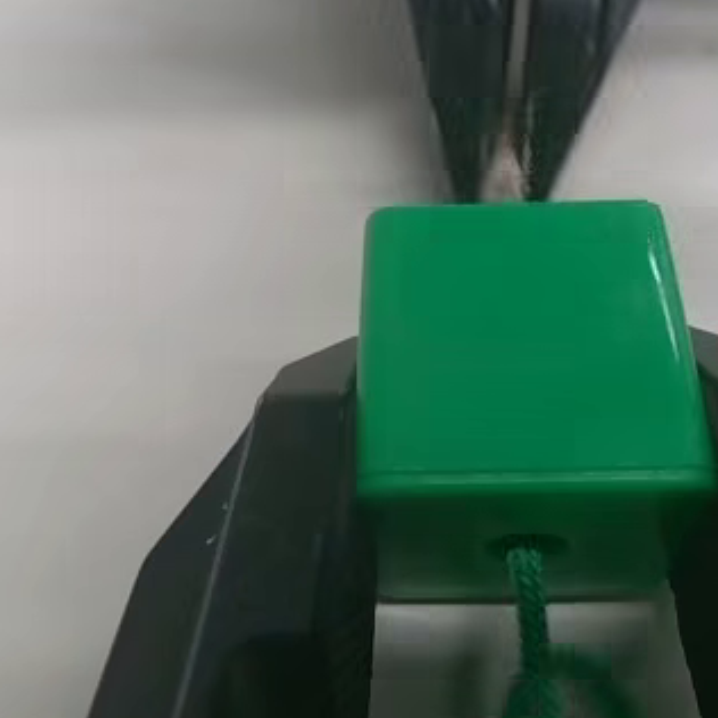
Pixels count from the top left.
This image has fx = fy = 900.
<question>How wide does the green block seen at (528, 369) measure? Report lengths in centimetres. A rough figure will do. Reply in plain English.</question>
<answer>The real-world width of the green block seen at (528, 369) is close to 3 cm.</answer>
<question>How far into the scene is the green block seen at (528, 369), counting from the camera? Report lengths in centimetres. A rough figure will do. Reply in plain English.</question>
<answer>Measured from the camera, the green block seen at (528, 369) is 7 cm away.</answer>
